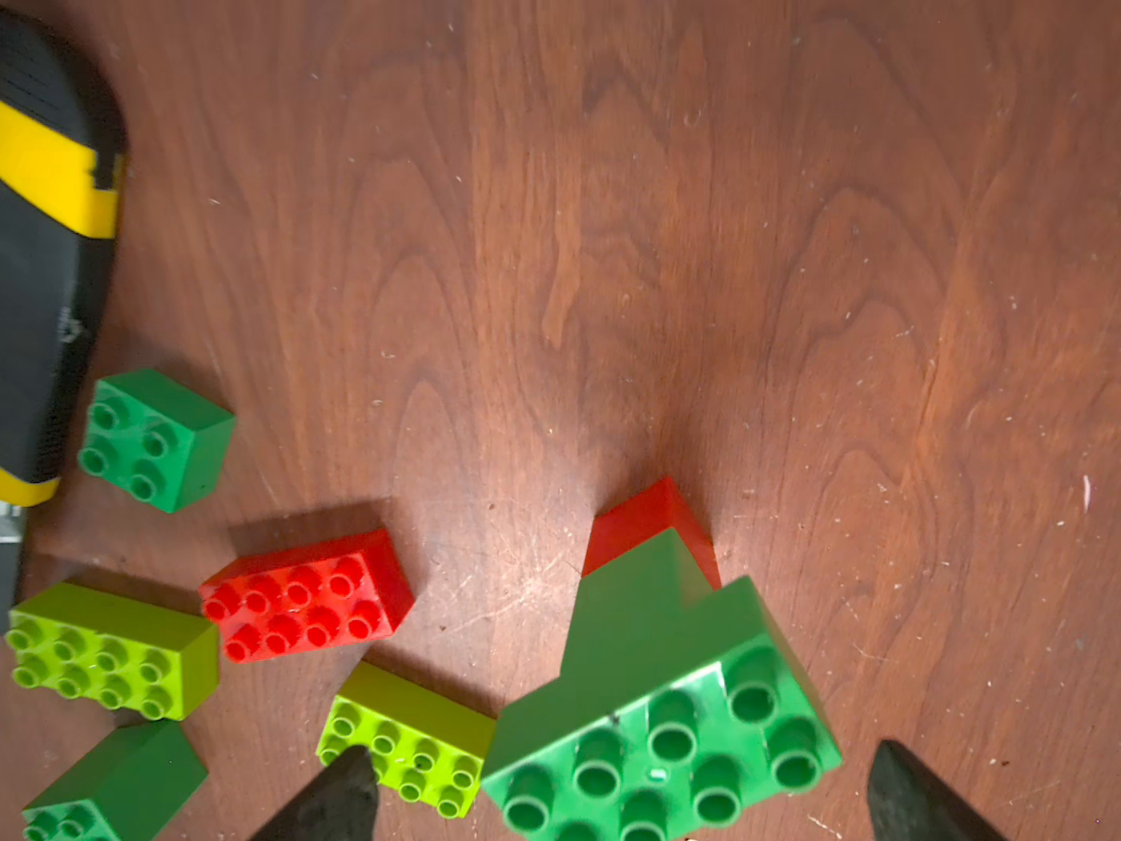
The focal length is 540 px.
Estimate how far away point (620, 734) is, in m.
0.094
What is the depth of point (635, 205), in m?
0.162
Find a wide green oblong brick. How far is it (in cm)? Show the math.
Position in the image: (131, 783)
Endpoints: (81, 758), (151, 840)
Span in the image = √((151 − 81)² + (840 − 758)²) = 108 px
Actual span ≈ 4.1 cm
Depth = focal length × actual span / span in the image = 540 × 4.1 / 108 = 20.5 cm
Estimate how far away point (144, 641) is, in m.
0.197
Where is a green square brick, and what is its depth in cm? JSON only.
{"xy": [158, 432], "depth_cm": 16.7}
